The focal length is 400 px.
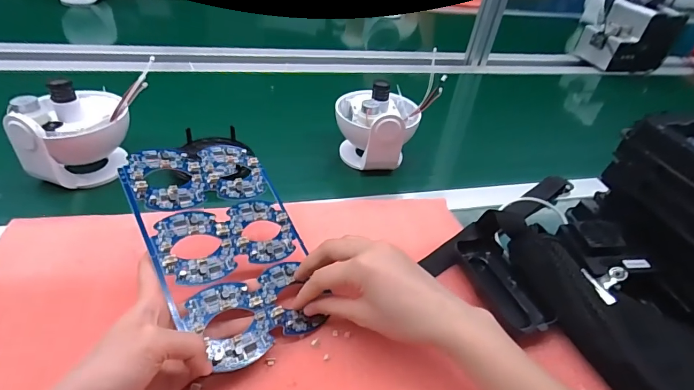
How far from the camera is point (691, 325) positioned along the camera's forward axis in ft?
1.305

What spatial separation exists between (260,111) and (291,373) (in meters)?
0.552

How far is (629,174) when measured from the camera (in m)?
0.457

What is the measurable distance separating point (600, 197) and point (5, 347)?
641 mm

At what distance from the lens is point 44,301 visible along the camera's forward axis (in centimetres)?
33.2

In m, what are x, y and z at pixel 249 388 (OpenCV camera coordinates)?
(-0.075, 0.148, 0.304)

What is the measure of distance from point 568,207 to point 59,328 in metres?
0.586

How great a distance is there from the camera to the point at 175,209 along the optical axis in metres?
0.341

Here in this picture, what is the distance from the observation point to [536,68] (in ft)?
3.596

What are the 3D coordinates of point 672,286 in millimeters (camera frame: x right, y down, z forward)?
(348, 98, 423)

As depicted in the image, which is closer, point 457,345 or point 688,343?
point 457,345

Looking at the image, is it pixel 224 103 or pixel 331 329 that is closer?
pixel 331 329

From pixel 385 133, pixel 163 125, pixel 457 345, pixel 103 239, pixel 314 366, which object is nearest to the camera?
pixel 457 345

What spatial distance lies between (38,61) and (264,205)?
2.074ft

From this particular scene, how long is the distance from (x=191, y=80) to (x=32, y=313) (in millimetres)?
514

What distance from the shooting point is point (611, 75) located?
1.027 m

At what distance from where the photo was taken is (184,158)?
37.4 cm

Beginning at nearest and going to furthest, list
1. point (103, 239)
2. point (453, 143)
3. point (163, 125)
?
1. point (103, 239)
2. point (163, 125)
3. point (453, 143)

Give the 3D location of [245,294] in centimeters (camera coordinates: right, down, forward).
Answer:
(-8.5, 8.3, 33.1)

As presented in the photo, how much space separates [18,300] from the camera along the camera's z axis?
1.070ft

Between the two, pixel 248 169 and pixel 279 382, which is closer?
pixel 279 382

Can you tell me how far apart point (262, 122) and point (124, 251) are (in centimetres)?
43.7

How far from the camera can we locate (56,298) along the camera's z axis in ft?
1.107
